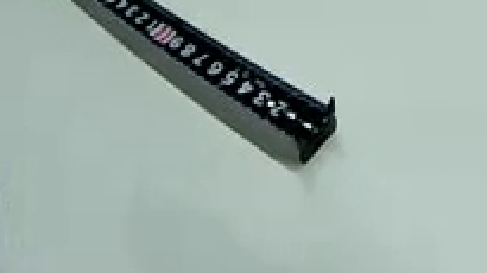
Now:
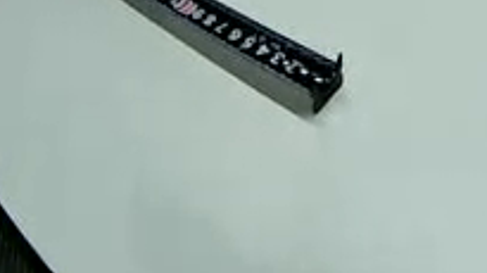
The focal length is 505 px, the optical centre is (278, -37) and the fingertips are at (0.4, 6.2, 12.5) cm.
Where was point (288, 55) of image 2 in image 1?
[274, 95]
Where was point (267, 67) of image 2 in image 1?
[249, 110]
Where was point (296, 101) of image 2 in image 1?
[282, 149]
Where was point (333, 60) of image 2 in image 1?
[325, 104]
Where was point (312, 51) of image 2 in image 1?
[301, 92]
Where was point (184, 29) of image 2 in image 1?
[161, 60]
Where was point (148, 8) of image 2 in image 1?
[124, 34]
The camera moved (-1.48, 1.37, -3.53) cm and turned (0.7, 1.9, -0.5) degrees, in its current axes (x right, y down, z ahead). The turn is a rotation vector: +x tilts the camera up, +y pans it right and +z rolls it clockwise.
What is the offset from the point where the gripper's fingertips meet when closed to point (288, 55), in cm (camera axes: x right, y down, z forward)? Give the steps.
In image 1: (274, 95)
Lens distortion: small
Corrected for the turn = (274, 95) rotated by (-0.7, -1.9, 0.5) degrees = (256, 102)
Disparity in y = 102 - 55 = 47 px
Pixels from centre = 102 - (-37) = 139 px
Depth = (focal length * move down - pixels from centre * move ahead) / disparity = (505 * 1.37 - 139 * (-3.53)) / 47 = (691.85 - (-490.67)) / 47 = 1182.52 / 47 = 25.2 cm
Right of the camera = (x - centre x) * depth / focal length = (288 - 278) * 25.2 / 505 = 0.5 cm
Down from the camera = (y - centre y) * depth / focal length = (55 - (-37)) * 25.2 / 505 = 4.6 cm
From the fingertips = (right, down, depth) - fingertips = (0.5, 4.6, 25.2) - (0.4, 6.2, 12.5) = (0.1, -1.6, 12.7) cm
Between the fingers? no
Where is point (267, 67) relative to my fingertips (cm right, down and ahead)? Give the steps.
In image 1: (249, 110)
Lens distortion: small
Corrected for the turn = (249, 110) rotated by (-0.7, -1.9, 0.5) degrees = (231, 117)
Disparity in y = 117 - 67 = 50 px
Pixels from centre = 117 - (-37) = 154 px
Depth = (focal length * move down - pixels from centre * move ahead) / disparity = (505 * 1.37 - 154 * (-3.53)) / 50 = (691.85 - (-543.62)) / 50 = 1235.47 / 50 = 24.7 cm
Right of the camera = (x - centre x) * depth / focal length = (267 - 278) * 24.7 / 505 = -0.5 cm
Down from the camera = (y - centre y) * depth / focal length = (67 - (-37)) * 24.7 / 505 = 5.1 cm
From the fingertips = (right, down, depth) - fingertips = (-0.5, 5.1, 24.7) - (0.4, 6.2, 12.5) = (-0.9, -1.1, 12.2) cm
Between the fingers? no
